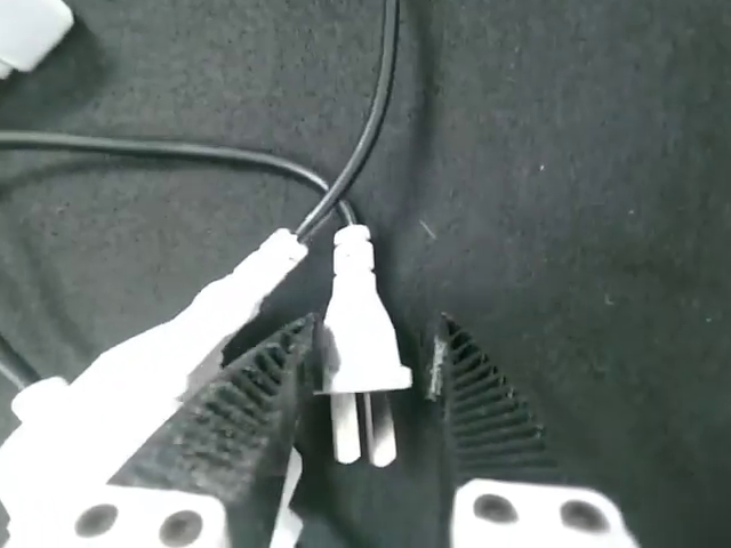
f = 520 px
Estimate depth: the small white two-prong plastic plug at (356, 303). Report lengths in mm. No need to be exact. Tell me briefly.
124 millimetres from the camera.
Tell me the distance from the viewpoint to the black cloth at (571, 171). Report lengths in mm. No need to be exact. Tell me briefly.
Roughly 134 millimetres from the viewpoint.
How far does the point at (717, 428) lie from the point of view of this shot, in mm? No need to be exact. Tell me briefly.
Close to 132 millimetres.
I want to know how far the point at (351, 446) is from the camera. Report lengths in mm. No need to be exact. Tell me briefly.
About 124 millimetres from the camera.
The point at (311, 498) is how far from the camera, in mm? No need to be exact. Tell me briefly.
About 136 millimetres.
